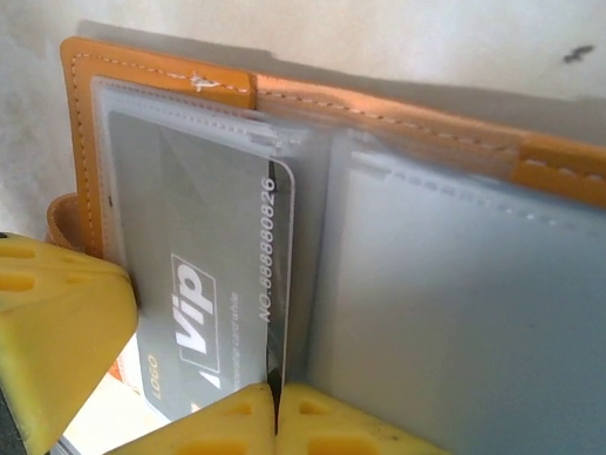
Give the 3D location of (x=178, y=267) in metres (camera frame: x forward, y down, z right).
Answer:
(0.097, 0.009, -0.027)

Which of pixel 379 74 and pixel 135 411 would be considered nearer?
pixel 379 74

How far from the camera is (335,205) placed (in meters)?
0.071

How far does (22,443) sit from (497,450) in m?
0.086

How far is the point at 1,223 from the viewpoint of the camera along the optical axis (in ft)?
0.562

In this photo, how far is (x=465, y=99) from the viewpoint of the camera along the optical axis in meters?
0.065

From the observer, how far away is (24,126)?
13.7 cm

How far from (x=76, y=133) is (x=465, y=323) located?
0.097 metres

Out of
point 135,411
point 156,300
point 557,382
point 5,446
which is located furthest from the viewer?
point 135,411

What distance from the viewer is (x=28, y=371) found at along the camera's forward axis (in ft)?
0.274

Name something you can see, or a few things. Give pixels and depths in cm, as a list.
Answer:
- empty-looking sleeve (487,337): 6.3 cm
- holder (89,102): 10.3 cm
- card (206,266): 9.0 cm

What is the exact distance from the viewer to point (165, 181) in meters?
0.092

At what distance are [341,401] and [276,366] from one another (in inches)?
0.53

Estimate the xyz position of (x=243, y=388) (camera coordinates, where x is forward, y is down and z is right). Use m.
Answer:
(0.087, 0.031, -0.011)

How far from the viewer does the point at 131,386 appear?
0.453 feet

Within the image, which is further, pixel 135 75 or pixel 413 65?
pixel 135 75

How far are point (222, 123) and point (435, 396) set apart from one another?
0.181 ft

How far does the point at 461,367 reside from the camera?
66 millimetres
